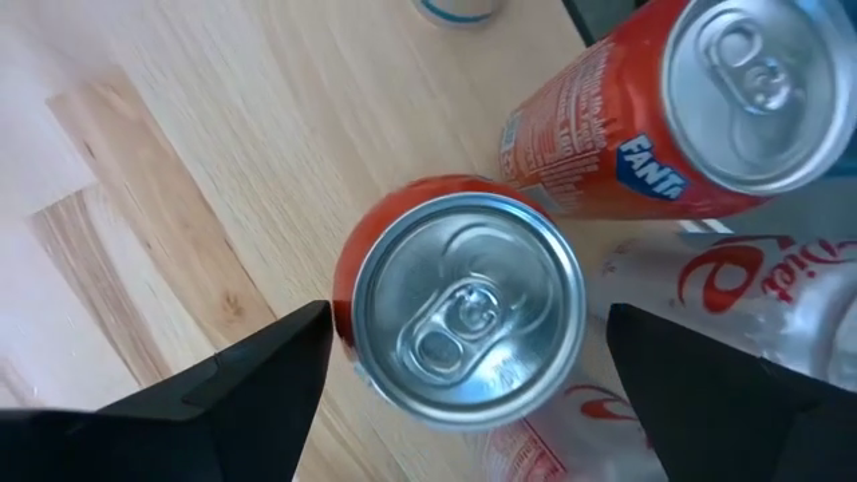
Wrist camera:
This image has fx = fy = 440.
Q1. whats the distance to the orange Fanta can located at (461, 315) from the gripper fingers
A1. 0.9 cm

